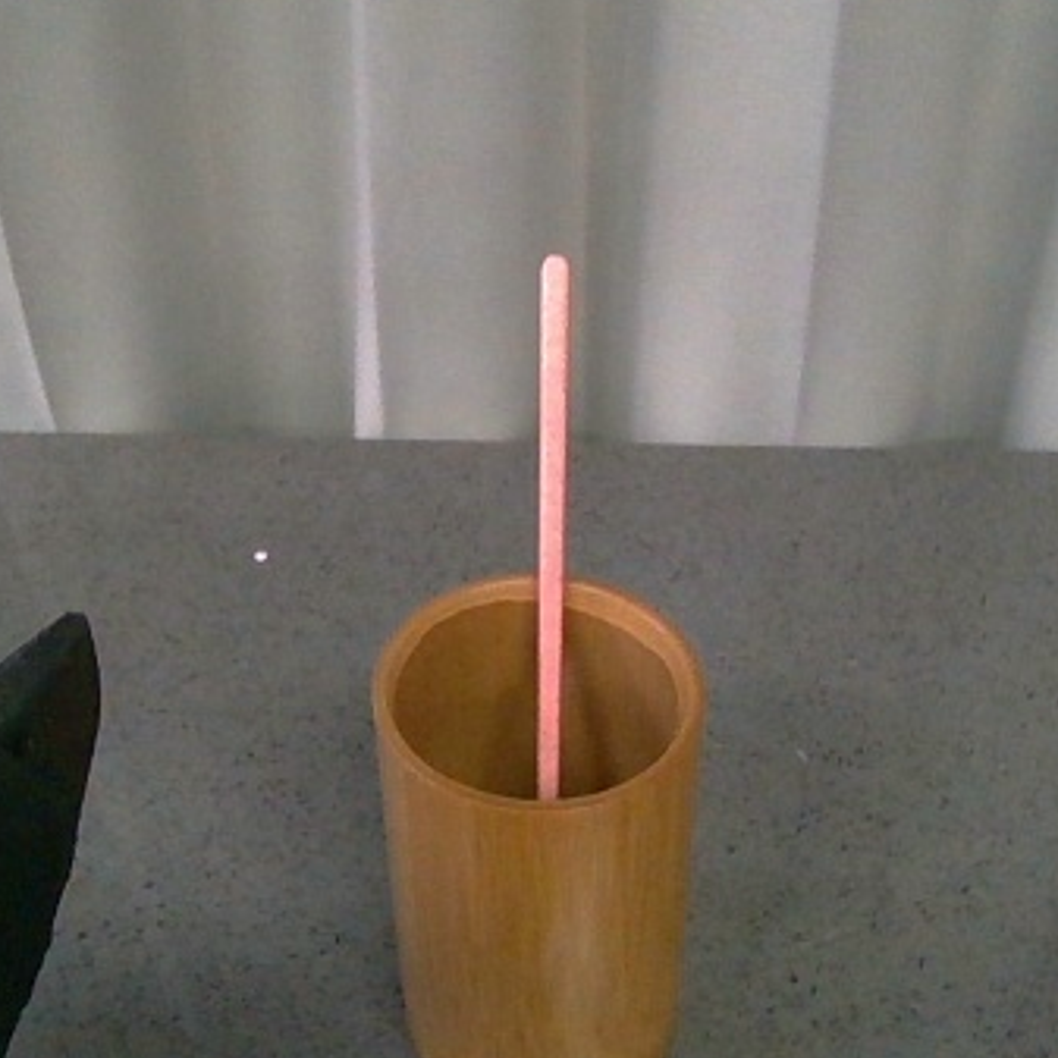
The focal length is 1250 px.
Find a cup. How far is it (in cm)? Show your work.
Location: (535, 912)
Endpoints: (387, 841), (689, 841)
Span in pixels = 689 - 387 = 302 px
Physical span: about 7.5 cm
Distance = focal length * physical span / span in pixels = 1250 * 7.5 / 302 = 31.0 cm
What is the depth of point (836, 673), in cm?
50.1
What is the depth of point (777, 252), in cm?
58.5
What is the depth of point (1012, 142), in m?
0.58
